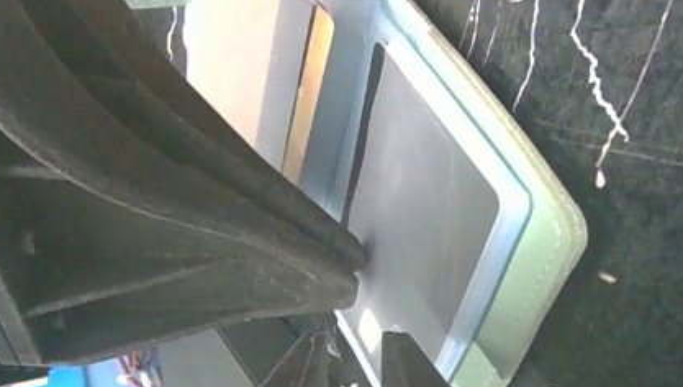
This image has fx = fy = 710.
1. What distance is the VIP card at (421,199) from the camera at?
A. 15.6 centimetres B. 4.7 centimetres C. 8.6 centimetres
A
2. Tell me the distance between the camera and point (120,330).
A. 34.2 centimetres B. 67.0 centimetres C. 8.9 centimetres D. 17.5 centimetres
D
3. Point (113,10) closer than 20 centimetres to the lens?
A. Yes B. No
A
4. Which is nearest the camera out of point (433,128) and point (351,100)?
A. point (351,100) B. point (433,128)
B
5. Can you tell if point (682,327) is closer to the camera than point (264,355)?
A. No B. Yes
B
6. Along the viewing direction, how far away is point (593,377)?
A. 7.6 centimetres B. 4.4 centimetres C. 23.1 centimetres D. 13.2 centimetres
D
